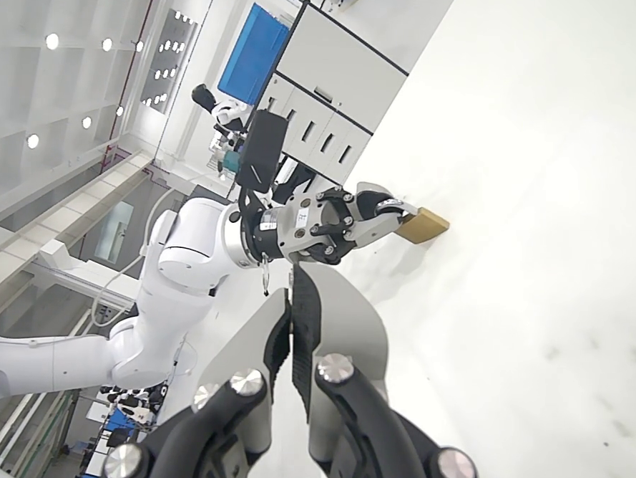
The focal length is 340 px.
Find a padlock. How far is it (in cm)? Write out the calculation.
Pixel: (426, 226)
Opposite edges: (409, 241), (437, 215)
Apparent span = sqrt((437 - 409)^2 + (241 - 215)^2) = 38 px
Physical span: about 3.6 cm
Depth = focal length * physical span / apparent span = 340 * 3.6 / 38 = 32.2 cm
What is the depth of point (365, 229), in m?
0.322
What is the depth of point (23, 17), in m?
3.542
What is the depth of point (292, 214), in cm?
36.2
